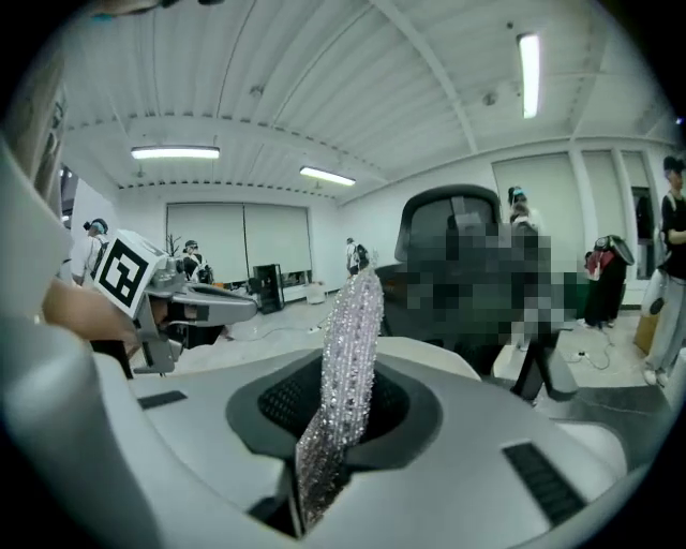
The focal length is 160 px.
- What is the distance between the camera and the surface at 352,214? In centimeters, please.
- 464.1 centimeters
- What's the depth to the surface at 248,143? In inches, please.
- 72.4 inches
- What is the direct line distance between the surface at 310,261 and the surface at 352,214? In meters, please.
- 1.839 meters
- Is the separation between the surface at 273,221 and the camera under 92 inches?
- nope
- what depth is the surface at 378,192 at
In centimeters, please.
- 387.8 centimeters
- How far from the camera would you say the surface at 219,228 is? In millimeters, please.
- 3051 millimeters
